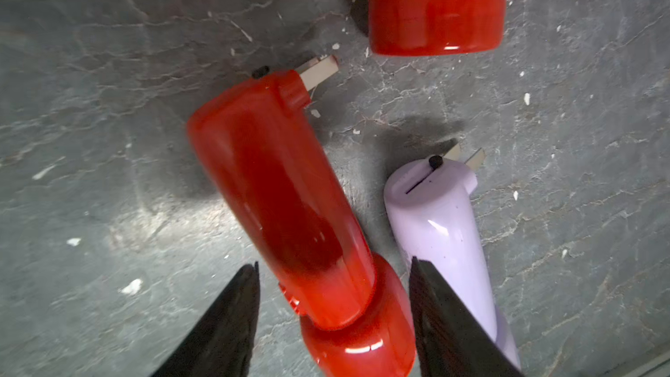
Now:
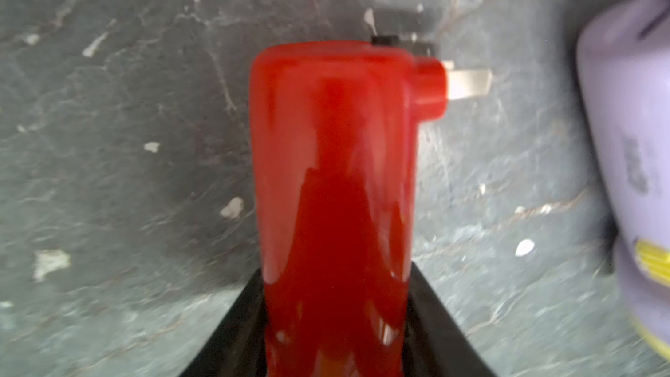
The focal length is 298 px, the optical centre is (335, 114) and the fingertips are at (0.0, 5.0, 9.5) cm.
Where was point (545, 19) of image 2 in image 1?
[369, 165]
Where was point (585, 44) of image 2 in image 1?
[388, 187]
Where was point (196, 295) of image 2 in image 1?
[89, 358]
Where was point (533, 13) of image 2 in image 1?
[361, 162]
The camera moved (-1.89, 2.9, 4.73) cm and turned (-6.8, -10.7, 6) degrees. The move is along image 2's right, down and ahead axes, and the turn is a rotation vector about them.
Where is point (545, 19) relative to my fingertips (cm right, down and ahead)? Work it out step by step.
In image 1: (369, 165)
Lens distortion: small
With the camera's turn undone = (369, 165) rotated by (6.8, 10.7, -6) degrees = (430, 124)
Disparity in x = 430 - 545 = -115 px
Pixels from centre = 430 - 335 = 95 px
Depth = (focal length · move right - pixels from centre · move ahead) / disparity = (298 · (-1.89) - 95 · 4.73) / (-115) = (-563.22 - 449.35) / (-115) = -1012.57 / (-115) = 8.8 cm
Right of the camera ≈ 6.2 cm
Down from the camera ≈ -2.6 cm
From the fingertips = (right, down, depth) - fingertips = (6.2, -2.6, 8.8) - (0.0, 5.0, 9.5) = (6.2, -7.6, -0.7) cm
Between the fingers? no
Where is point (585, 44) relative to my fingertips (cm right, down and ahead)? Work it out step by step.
In image 1: (388, 187)
Lens distortion: small
With the camera's turn undone = (388, 187) rotated by (6.8, 10.7, -6) degrees = (452, 144)
Disparity in x = 452 - 585 = -133 px
Pixels from centre = 452 - 335 = 117 px
Depth = (focal length · move right - pixels from centre · move ahead) / disparity = (298 · (-1.89) - 117 · 4.73) / (-133) = (-563.22 - 553.41) / (-133) = -1116.63 / (-133) = 8.4 cm
Right of the camera ≈ 7.1 cm
Down from the camera ≈ -1.8 cm
From the fingertips = (right, down, depth) - fingertips = (7.1, -1.8, 8.4) - (0.0, 5.0, 9.5) = (7.1, -6.8, -1.1) cm
Between the fingers? no
